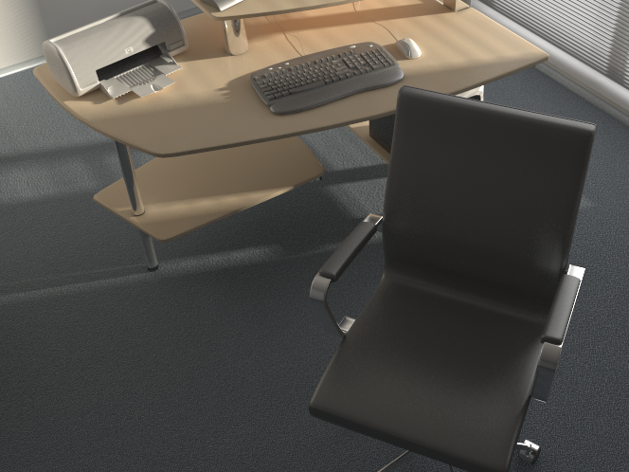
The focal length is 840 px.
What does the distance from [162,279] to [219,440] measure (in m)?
0.74

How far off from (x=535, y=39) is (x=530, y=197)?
2316mm

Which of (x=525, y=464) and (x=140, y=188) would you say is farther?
(x=140, y=188)

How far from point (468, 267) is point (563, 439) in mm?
706

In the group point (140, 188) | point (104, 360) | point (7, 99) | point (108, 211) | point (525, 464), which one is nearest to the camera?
point (525, 464)

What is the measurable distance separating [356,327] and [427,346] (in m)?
0.19

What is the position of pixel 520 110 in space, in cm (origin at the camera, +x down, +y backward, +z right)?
(-30, -200, 50)

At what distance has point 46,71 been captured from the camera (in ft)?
9.31

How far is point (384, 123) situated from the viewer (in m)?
3.30

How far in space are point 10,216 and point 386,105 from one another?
1.71 meters

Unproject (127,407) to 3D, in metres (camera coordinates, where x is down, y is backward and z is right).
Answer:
(0.54, -2.72, -0.59)

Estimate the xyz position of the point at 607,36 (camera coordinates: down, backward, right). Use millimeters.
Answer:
(-881, -3640, 1296)

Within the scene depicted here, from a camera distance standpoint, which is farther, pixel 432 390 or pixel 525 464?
pixel 525 464

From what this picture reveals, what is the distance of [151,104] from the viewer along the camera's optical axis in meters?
2.66

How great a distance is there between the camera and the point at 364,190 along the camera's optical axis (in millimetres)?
3419

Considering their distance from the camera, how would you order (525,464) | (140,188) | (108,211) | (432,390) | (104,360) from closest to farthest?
(432,390) → (525,464) → (104,360) → (140,188) → (108,211)

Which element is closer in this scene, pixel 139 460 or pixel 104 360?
pixel 139 460

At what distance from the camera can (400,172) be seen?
7.06 feet

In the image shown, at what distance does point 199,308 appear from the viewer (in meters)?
3.00

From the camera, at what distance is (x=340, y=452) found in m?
2.55

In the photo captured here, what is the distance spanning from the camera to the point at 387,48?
2.82 m

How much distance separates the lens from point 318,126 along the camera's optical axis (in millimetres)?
2523

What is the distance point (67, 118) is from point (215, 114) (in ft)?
5.12
